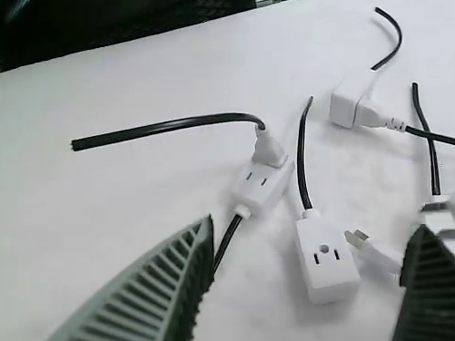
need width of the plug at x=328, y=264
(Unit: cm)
3.1
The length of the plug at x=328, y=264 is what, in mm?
61
